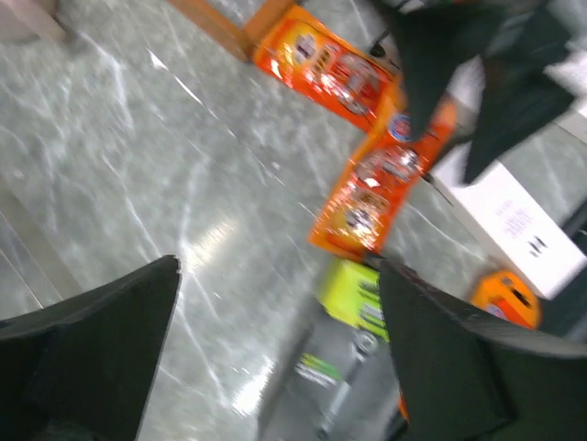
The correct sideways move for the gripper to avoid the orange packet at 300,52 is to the left.
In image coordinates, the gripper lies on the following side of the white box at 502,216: left.
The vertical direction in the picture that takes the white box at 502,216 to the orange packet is up.
